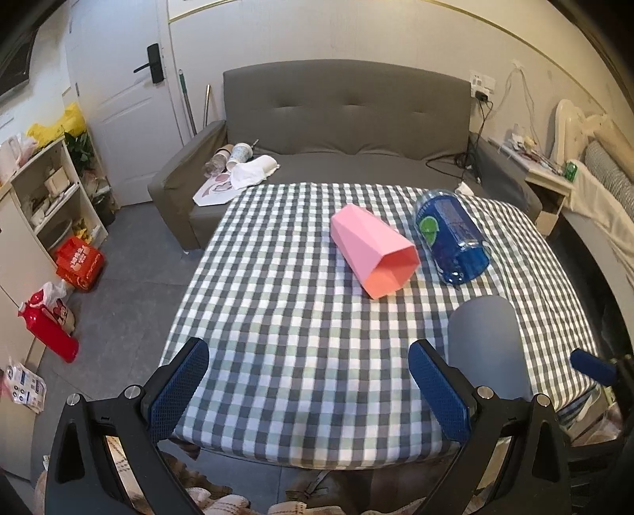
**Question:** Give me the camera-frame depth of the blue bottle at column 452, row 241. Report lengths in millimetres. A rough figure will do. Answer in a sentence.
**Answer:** The depth is 216 millimeters.

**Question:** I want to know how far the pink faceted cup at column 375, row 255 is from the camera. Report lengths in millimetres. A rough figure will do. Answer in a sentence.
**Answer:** I'd say 208 millimeters.

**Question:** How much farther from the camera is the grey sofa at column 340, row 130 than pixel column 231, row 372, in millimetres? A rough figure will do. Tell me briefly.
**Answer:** By about 740 millimeters.

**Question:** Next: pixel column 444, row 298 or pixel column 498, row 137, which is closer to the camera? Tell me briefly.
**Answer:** Pixel column 444, row 298, by the look of it.

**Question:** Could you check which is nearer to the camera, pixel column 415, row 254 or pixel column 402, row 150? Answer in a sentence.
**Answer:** The closer one is pixel column 415, row 254.

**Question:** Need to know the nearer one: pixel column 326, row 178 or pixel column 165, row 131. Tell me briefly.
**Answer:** pixel column 326, row 178

